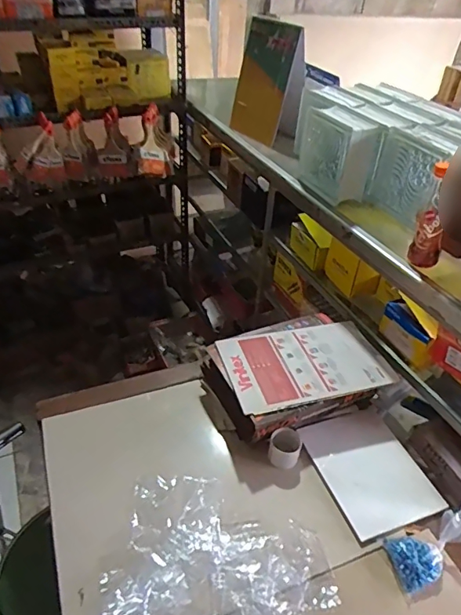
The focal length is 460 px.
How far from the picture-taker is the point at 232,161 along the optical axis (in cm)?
167.0

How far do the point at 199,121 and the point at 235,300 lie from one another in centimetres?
80.6

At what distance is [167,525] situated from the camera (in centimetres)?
82.2

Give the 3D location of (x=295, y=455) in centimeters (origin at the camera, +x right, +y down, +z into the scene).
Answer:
(12.7, 29.1, 91.2)

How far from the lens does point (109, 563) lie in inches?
30.17

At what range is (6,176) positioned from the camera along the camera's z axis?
1670 mm

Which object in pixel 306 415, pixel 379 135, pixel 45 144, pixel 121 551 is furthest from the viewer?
pixel 45 144

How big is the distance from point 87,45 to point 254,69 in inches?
23.97

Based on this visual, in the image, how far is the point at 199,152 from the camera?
2127 millimetres

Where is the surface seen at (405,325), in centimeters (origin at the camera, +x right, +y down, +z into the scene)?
(40.2, 4.2, 106.2)

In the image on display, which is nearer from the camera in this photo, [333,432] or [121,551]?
[121,551]

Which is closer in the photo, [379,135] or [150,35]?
[379,135]

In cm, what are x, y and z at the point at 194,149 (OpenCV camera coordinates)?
(-16.2, -71.7, 210.3)

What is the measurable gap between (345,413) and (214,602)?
467mm

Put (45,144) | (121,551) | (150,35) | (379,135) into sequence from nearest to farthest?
(121,551)
(379,135)
(45,144)
(150,35)

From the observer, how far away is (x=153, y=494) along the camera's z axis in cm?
85.3

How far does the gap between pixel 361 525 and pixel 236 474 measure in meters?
0.24

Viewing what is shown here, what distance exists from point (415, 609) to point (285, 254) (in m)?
1.08

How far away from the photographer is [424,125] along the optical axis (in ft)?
3.58

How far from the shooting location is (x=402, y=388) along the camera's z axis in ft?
4.07

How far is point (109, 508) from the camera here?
32.58 inches

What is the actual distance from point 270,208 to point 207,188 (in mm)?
1158

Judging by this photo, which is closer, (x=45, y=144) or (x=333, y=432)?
(x=333, y=432)
